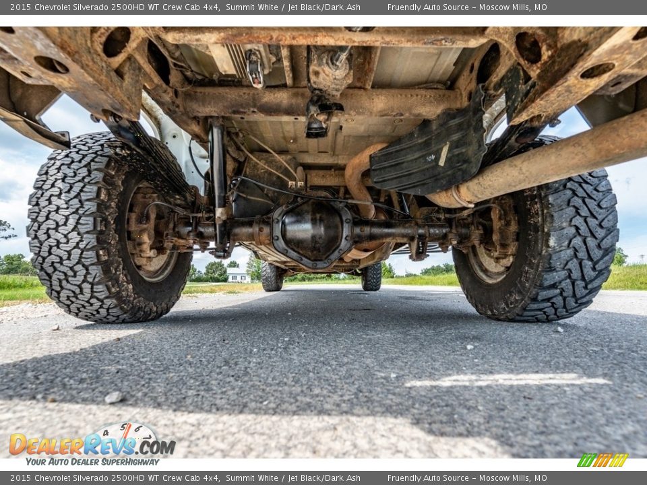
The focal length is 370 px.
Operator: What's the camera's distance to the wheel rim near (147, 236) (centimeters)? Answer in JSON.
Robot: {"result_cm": 154}
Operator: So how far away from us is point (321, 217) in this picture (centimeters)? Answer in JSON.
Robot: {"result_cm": 162}
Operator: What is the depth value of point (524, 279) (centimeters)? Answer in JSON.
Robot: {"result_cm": 137}
